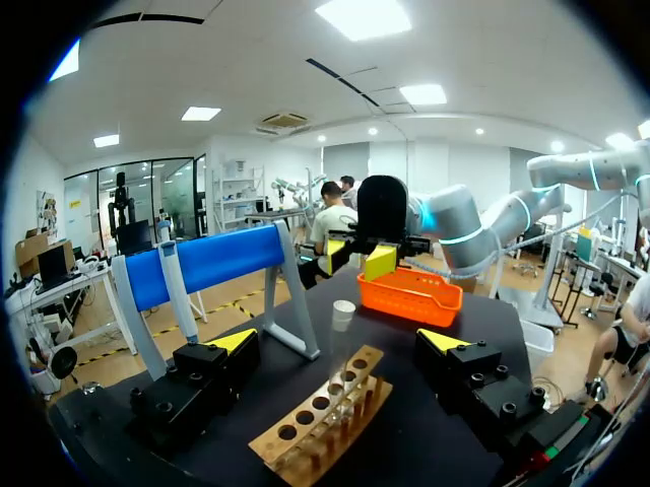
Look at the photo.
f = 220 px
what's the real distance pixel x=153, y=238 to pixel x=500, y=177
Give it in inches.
Approximately 336.0 in.
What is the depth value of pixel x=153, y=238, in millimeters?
Estimated at 4005 mm.
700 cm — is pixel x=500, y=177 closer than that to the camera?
Yep
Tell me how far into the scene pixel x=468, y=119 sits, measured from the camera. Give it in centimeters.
Looks like 262.9 cm.
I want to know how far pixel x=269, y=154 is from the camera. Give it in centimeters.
Its depth is about 496.9 cm.
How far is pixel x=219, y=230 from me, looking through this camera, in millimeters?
It's about 4334 mm away.
